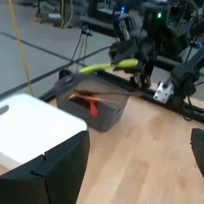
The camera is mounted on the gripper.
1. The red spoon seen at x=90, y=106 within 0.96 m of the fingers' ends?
Yes
